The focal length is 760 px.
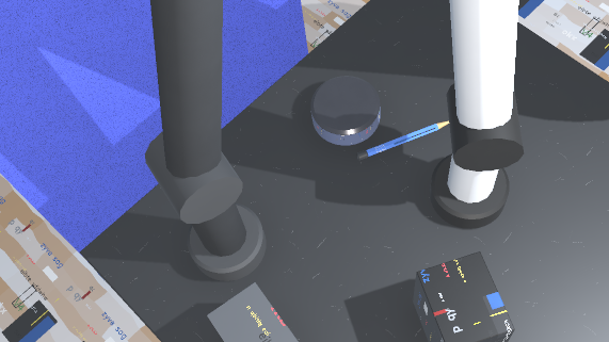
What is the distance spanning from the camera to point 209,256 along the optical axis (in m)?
0.856

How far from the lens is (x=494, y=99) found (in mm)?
668

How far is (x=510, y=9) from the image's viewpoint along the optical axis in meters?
0.568

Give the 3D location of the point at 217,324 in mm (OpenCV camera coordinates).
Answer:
(-89, 156, 774)

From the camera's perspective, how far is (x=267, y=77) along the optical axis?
1.579 meters

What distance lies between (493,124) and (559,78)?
305mm

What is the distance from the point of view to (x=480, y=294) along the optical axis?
0.742 m

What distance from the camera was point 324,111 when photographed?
0.930m

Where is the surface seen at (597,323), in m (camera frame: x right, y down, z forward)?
(0.315, 0.164, 0.817)

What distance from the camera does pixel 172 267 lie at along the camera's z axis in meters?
0.892

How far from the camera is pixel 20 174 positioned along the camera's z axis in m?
1.212

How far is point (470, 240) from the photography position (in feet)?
2.867

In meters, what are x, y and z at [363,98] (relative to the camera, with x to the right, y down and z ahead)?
(0.071, -0.088, 0.933)
